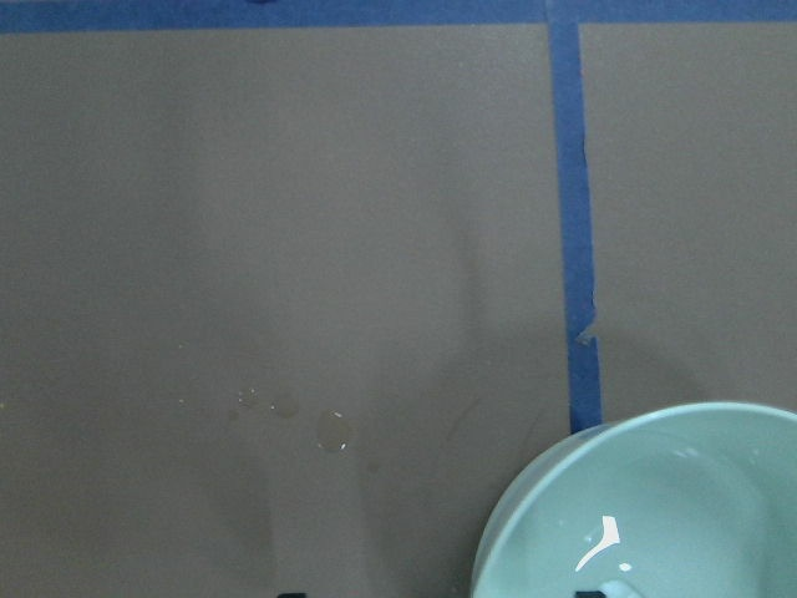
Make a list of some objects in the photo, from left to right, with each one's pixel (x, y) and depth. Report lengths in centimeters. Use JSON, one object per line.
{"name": "blue tape", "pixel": [575, 217], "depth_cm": 18.2}
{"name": "light green bowl", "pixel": [696, 500], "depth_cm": 17.3}

